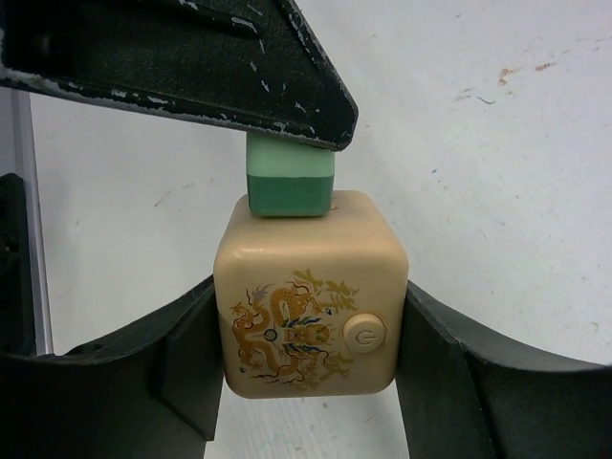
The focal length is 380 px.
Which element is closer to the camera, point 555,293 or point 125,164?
point 555,293

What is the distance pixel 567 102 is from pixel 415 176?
0.151 meters

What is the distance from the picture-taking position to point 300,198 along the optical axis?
0.112 meters

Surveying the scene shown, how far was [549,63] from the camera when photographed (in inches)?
13.61

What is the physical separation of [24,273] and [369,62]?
382 millimetres

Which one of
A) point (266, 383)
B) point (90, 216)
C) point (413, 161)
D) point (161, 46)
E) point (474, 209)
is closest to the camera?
point (161, 46)

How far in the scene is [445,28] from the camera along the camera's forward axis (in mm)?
387

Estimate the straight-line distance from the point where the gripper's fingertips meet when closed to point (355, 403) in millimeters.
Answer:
142

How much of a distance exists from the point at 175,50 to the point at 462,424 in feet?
0.329

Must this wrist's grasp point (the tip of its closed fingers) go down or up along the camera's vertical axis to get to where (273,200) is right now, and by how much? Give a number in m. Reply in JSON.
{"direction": "up", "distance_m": 0.028}

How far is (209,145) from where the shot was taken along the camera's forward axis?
36.9cm

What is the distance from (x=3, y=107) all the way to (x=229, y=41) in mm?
511

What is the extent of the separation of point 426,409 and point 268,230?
2.52 inches

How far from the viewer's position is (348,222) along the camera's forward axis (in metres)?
0.116

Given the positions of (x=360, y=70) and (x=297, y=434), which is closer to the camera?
(x=297, y=434)

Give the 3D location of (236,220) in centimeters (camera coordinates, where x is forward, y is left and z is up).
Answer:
(11.9, 2.4, 0.5)

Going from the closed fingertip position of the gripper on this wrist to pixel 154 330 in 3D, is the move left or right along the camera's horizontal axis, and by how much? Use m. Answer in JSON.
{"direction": "left", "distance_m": 0.036}

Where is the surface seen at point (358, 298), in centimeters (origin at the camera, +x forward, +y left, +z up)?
(10.6, -1.3, -1.8)

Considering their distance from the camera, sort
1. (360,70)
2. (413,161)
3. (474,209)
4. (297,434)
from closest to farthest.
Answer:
1. (297,434)
2. (474,209)
3. (413,161)
4. (360,70)

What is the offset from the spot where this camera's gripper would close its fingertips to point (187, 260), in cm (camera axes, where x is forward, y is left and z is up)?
(16.9, 10.5, -0.3)

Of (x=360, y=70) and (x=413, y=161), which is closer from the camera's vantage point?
(x=413, y=161)

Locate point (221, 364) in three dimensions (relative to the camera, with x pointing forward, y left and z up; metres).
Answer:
(0.124, 0.030, -0.043)

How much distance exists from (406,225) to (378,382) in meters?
0.198

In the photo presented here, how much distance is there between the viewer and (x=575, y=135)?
310mm

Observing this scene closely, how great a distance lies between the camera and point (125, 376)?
0.063 m

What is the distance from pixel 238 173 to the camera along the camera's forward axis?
34.9 centimetres

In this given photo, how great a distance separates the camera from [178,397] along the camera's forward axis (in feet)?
0.284
